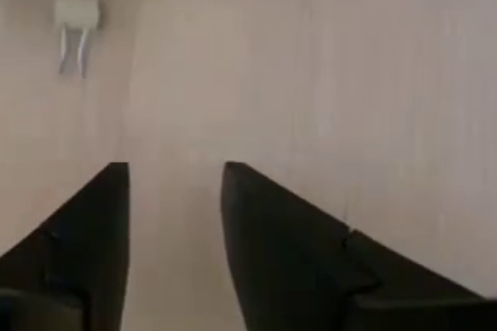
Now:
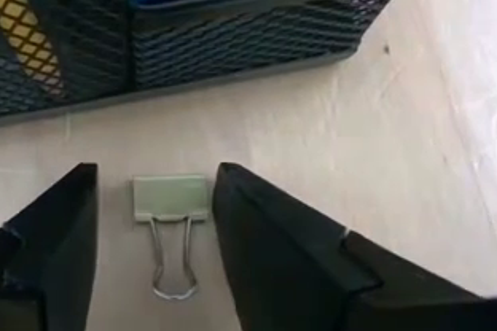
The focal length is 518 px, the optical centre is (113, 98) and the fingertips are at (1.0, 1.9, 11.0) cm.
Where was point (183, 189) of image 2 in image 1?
[85, 8]
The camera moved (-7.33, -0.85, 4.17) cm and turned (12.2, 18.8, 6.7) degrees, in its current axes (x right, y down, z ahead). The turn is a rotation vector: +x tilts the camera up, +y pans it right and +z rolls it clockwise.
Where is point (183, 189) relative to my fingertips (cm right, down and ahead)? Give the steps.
Match in image 1: (85, 8)
Lens distortion: small
With the camera's turn undone = (85, 8) rotated by (-12.2, -18.8, -6.7) degrees = (-98, 132)
Disparity in x = -98 - 183 = -281 px
Pixels from centre = -98 - 113 = -211 px
Depth = (focal length × move right - pixels from centre × move ahead) / disparity = (518 × (-7.33) - (-211) × 4.17) / (-281) = (-3796.94 - (-879.87)) / (-281) = -2917.07 / (-281) = 10.4 cm
Right of the camera = (x - centre x) × depth / focal length = (183 - 113) × 10.4 / 518 = 1.4 cm
Down from the camera = (y - centre y) × depth / focal length = (189 - 98) × 10.4 / 518 = 1.8 cm
From the fingertips = (right, down, depth) - fingertips = (1.4, 1.8, 10.4) - (1.0, 1.9, 11.0) = (0.4, -0.1, -0.6) cm
Between the fingers? yes
